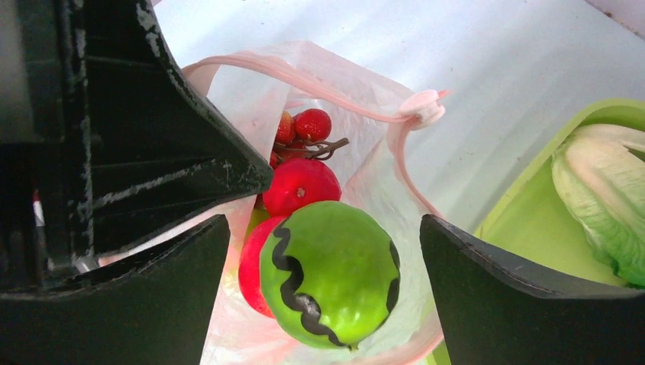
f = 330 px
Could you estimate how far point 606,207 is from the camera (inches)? I'd estimate 12.8 in.
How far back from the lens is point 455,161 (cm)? It's roughly 40.4 cm from the lens.
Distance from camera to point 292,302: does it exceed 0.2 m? No.
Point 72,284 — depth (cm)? About 7.2 cm.
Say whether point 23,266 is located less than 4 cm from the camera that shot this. No.
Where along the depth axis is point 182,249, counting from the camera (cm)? 10.2 cm.
